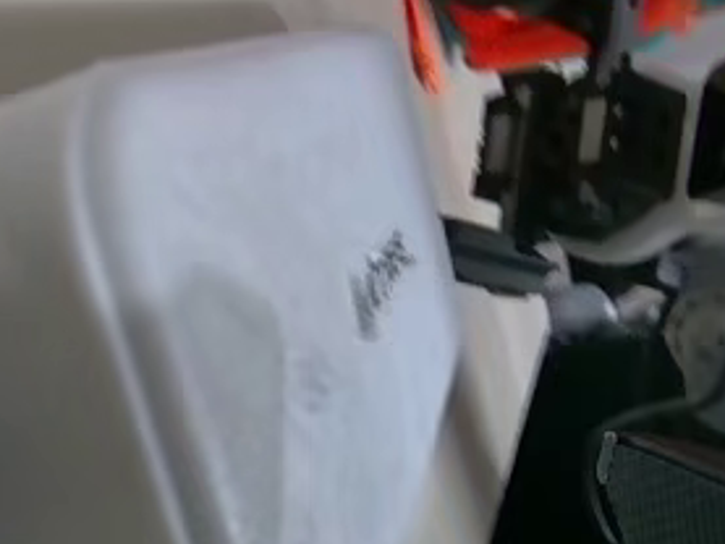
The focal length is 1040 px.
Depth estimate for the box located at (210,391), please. 9 cm
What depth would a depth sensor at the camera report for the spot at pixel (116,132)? 9 cm
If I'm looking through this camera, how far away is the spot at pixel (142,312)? 9 cm
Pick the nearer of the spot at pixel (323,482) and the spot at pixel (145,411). The spot at pixel (145,411)
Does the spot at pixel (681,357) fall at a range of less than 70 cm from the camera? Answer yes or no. Yes
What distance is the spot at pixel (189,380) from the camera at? 9 cm
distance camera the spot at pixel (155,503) 9 cm
